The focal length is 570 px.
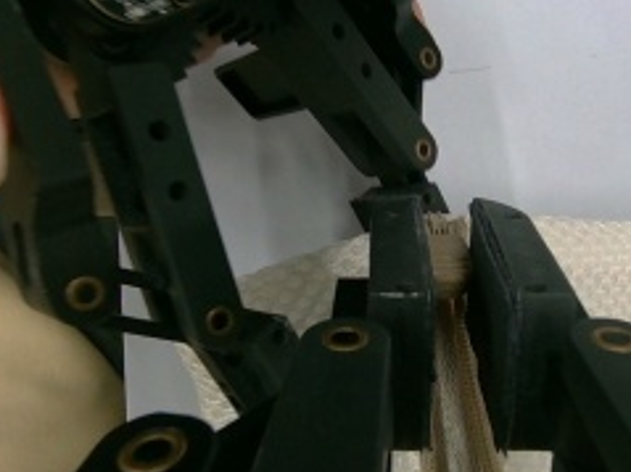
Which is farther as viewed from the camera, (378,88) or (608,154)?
(608,154)

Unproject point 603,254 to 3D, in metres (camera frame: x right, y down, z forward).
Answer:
(0.082, 0.005, 0.153)

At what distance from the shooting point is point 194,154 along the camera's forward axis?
0.348ft

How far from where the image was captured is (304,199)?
17.8cm

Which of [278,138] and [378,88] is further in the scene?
[278,138]

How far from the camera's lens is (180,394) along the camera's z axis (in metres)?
0.173

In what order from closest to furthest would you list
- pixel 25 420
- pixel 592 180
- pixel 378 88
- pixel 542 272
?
pixel 542 272 < pixel 378 88 < pixel 592 180 < pixel 25 420

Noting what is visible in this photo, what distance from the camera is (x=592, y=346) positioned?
64 mm

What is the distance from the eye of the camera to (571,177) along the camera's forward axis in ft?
0.549

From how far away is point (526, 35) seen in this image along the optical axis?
0.180 m

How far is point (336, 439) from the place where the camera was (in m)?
0.055

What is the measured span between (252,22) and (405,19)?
4.3 cm

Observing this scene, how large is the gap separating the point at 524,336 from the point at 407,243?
0.075ft

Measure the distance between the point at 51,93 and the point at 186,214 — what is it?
0.094ft

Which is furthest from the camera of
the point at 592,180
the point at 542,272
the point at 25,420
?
the point at 25,420

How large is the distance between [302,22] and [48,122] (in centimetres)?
5.8

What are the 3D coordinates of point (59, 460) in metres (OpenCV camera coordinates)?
(-0.093, 0.083, 0.228)

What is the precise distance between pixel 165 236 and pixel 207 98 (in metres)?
0.097

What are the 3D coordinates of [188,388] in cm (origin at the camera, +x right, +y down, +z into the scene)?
(-3.6, 4.4, 17.3)

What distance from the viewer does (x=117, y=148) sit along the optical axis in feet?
0.350

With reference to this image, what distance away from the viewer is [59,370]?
0.246 m

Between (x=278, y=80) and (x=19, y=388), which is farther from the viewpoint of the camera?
(x=19, y=388)

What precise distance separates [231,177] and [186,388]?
0.210 feet
